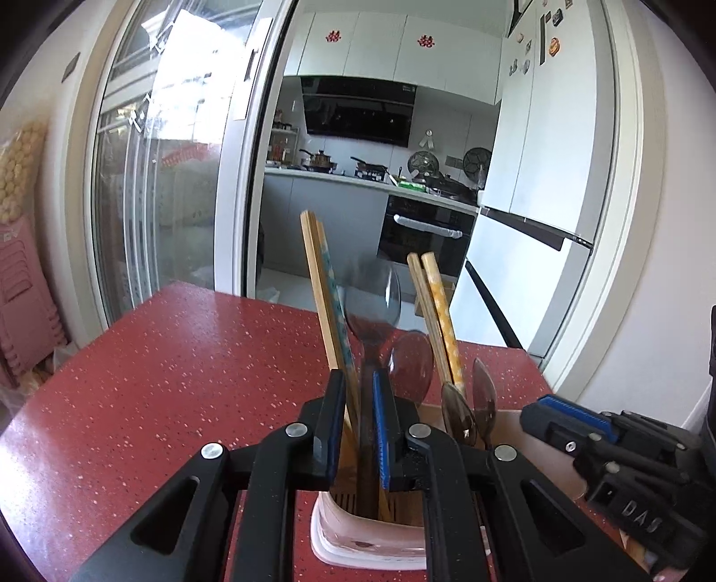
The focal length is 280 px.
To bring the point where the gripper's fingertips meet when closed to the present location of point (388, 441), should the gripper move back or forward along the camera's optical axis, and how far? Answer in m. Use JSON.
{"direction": "back", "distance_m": 0.053}

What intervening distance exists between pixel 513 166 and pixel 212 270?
39.84 inches

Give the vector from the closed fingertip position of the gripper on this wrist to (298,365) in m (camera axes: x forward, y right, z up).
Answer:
(0.232, -0.085, -0.046)

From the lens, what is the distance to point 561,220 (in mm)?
472

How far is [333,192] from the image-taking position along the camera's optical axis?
1.762 m

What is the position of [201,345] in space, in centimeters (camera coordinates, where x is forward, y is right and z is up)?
(34.8, -23.2, -5.8)

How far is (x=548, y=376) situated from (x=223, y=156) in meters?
0.729

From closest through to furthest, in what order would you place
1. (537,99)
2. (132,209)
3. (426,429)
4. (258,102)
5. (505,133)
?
(426,429)
(258,102)
(132,209)
(537,99)
(505,133)

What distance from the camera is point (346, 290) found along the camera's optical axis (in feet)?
0.461

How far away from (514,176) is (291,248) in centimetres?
159.8

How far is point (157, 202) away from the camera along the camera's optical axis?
0.507m

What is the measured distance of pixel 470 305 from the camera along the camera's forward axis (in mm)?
1067

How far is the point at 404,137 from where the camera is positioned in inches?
75.33

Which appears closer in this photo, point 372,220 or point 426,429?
point 426,429

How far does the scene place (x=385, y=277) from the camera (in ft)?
0.472

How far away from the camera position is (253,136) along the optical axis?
1.244ft

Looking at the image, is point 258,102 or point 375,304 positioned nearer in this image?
point 375,304

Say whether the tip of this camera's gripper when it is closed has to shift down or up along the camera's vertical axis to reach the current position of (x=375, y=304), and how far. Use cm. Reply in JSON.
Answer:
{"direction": "up", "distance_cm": 3.5}

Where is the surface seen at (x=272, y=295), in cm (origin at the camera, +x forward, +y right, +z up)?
(81.7, -27.4, 3.1)

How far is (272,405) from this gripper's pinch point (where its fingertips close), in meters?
0.205

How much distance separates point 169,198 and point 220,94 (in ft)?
0.965

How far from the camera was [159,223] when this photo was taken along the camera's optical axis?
1.758 feet

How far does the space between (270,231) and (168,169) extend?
151.3 centimetres

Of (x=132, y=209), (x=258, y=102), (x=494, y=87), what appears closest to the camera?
(x=258, y=102)

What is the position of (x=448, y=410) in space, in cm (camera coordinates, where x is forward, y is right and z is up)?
(13.9, 4.7, -5.7)

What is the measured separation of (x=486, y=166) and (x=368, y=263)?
7.667 ft

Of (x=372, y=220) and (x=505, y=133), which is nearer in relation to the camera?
(x=505, y=133)
